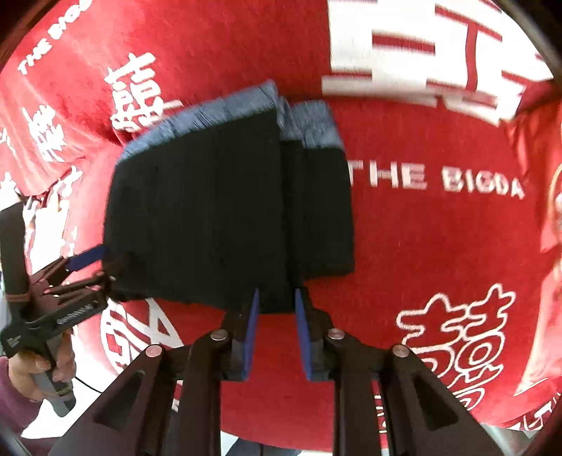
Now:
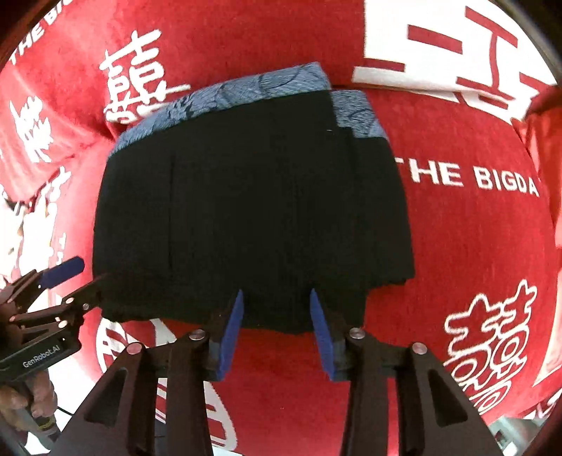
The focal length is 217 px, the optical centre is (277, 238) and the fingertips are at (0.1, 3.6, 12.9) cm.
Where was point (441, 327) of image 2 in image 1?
[391, 322]
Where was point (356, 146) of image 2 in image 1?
[305, 156]
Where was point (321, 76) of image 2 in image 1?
[274, 97]
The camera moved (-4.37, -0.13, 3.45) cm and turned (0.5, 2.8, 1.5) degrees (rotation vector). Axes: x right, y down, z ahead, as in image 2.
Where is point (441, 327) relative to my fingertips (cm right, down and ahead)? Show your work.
Match in image 1: (391, 322)
Lens distortion: too large to triangulate
Depth by eye ≈ 13.6 cm
Right of the camera ≈ 14.3 cm
Down from the camera ≈ 7.7 cm
From the fingertips = (right, down, depth) - fingertips = (14.3, 7.7, 13.6) - (0.1, 3.6, 12.9) = (14.2, 4.1, 0.7) cm
Between the fingers? no
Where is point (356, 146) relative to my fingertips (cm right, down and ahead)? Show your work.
Match in image 1: (305, 156)
Lens distortion: too large to triangulate
Depth by eye ≈ 14.0 cm
Right of the camera ≈ 5.8 cm
Down from the camera ≈ -6.7 cm
From the fingertips = (right, down, depth) - fingertips = (5.8, -6.7, 14.0) - (0.1, 3.6, 12.9) = (5.7, -10.3, 1.1) cm
Between the fingers? no
